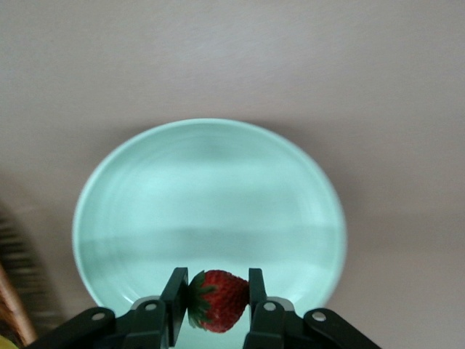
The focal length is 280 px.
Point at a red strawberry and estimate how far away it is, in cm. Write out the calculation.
Pixel: (221, 302)
Edge pixels: (218, 270), (218, 332)
Size in pixels = 332 - 270 = 62 px
Actual size ≈ 3.0 cm
Depth = focal length × actual size / size in pixels = 280 × 3.0 / 62 = 13.5 cm
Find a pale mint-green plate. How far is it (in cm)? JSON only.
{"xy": [210, 190], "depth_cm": 21.6}
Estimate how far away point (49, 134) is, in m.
0.20
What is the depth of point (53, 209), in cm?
22.1
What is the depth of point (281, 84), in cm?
19.9
